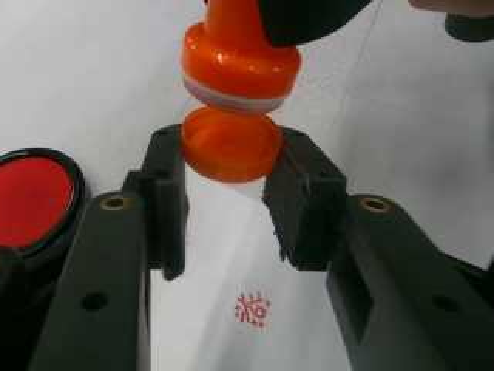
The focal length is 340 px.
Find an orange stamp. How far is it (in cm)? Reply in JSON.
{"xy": [240, 53], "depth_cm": 7.0}
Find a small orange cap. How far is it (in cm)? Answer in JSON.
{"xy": [232, 144], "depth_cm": 8.5}
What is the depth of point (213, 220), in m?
0.178
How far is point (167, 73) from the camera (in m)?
0.240
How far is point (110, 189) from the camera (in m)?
0.190
